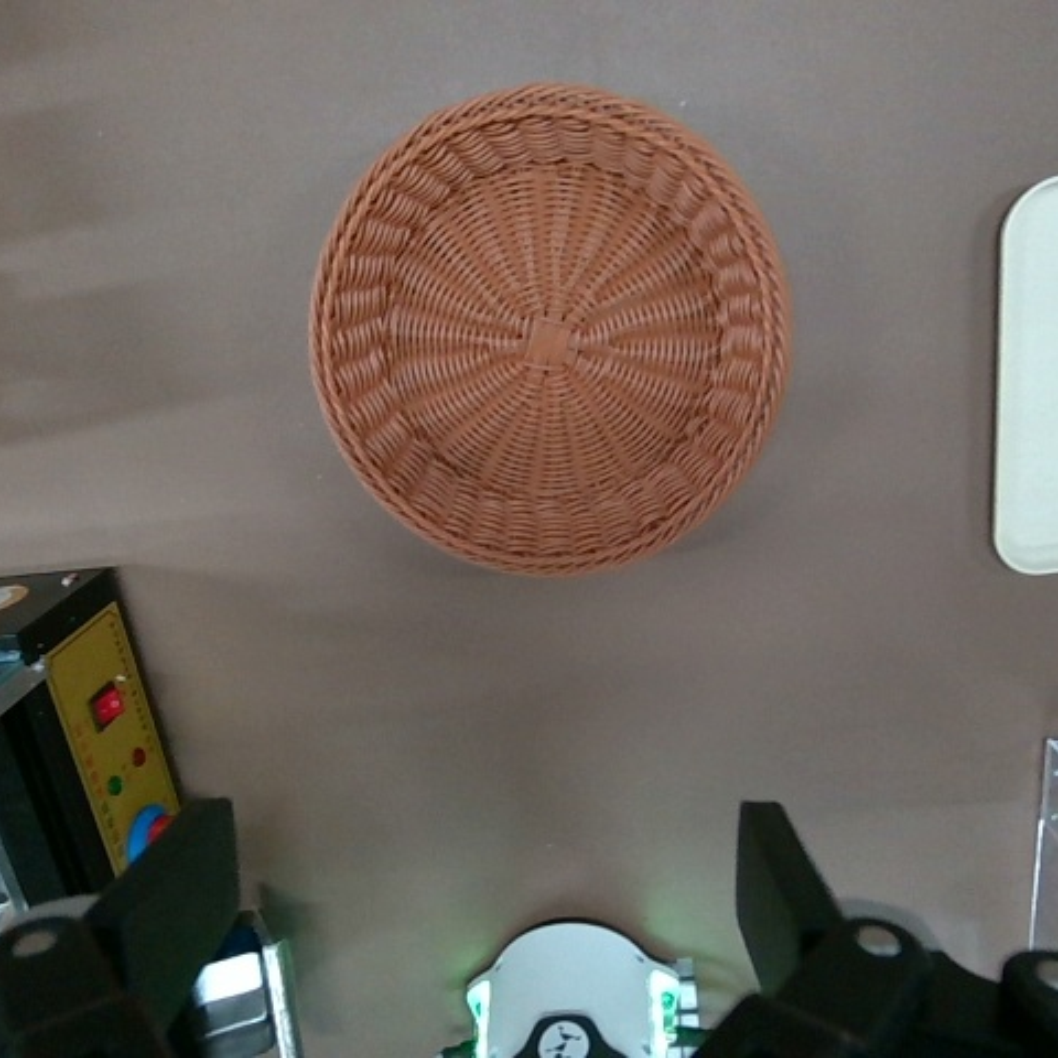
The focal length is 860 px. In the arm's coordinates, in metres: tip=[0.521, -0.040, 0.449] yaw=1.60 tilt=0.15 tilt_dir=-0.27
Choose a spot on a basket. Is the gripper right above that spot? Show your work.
Basket: at (547, 331)
Spot straight below the gripper: (563, 418)
Error right in the image: about -0.010 m
Error up in the image: about 0.057 m
Image right, in the arm's axes = (cos(yaw), sin(yaw)) = (cos(1.60), sin(1.60)) = (-0.029, 1.000)
Image up, in the arm's axes = (-sin(yaw), cos(yaw)) = (-1.000, -0.029)
Move = error right * image right + error up * image up = -0.010 * (-0.029, 1.000) + 0.057 * (-1.000, -0.029) = (-0.057, -0.012) m
Target = tip + move = (0.521, -0.040) + (-0.057, -0.012) = (0.464, -0.052) m
Length of the move = sqrt((-0.057)^2 + (-0.012)^2) = 0.058 m
Lined up (within 0.02 m)? 0.058 >= 0.02, so no
